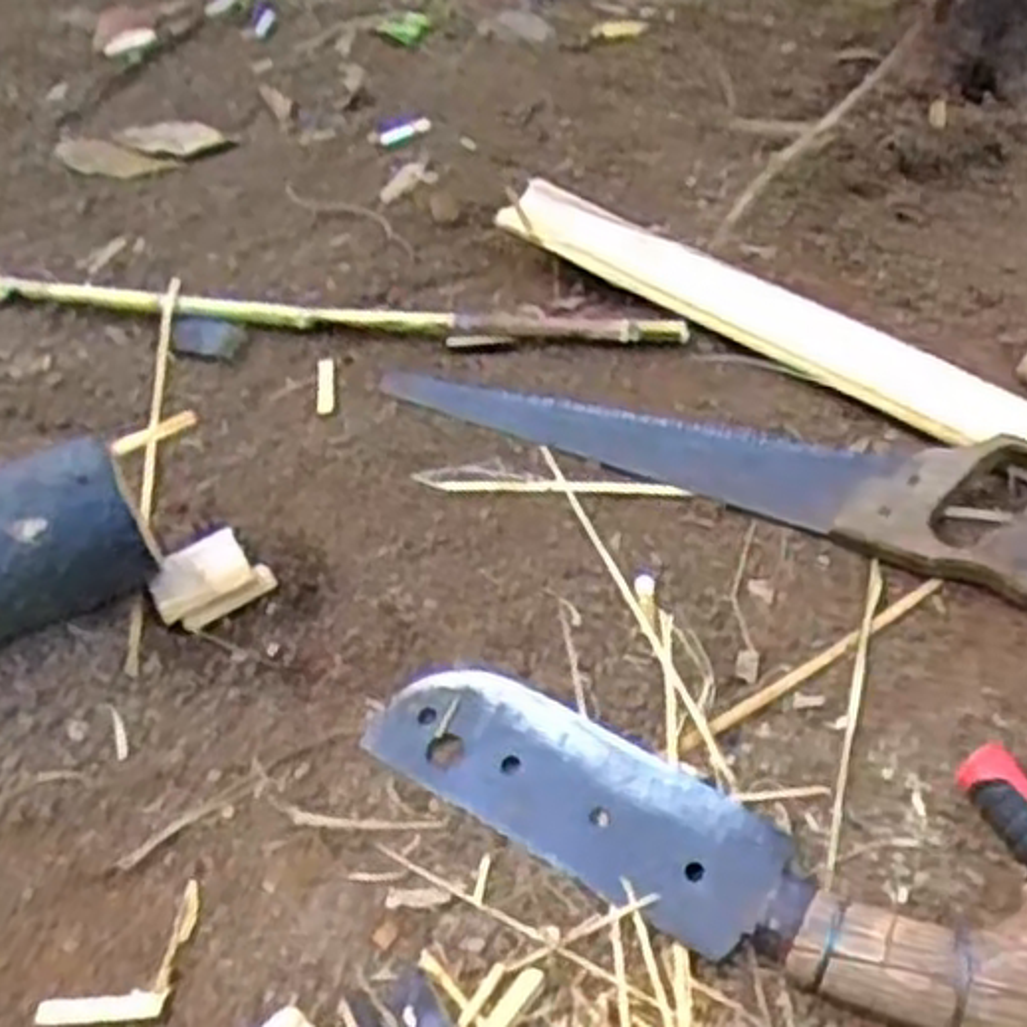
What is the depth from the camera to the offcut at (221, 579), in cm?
72.1
